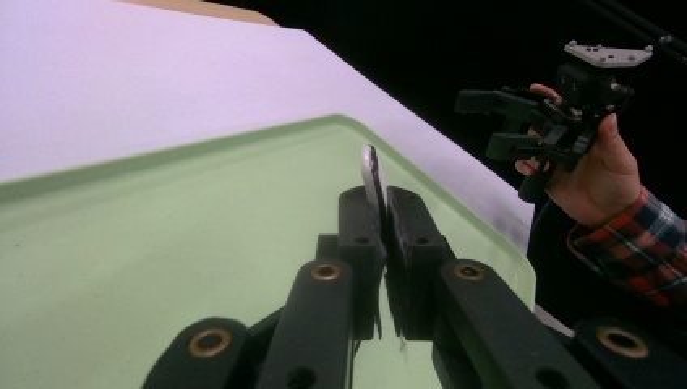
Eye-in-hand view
plaid sleeve (x, y):
640,243
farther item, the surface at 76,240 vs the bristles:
can't see any bristles
the surface at 248,132 depth (from camera):
28.3cm
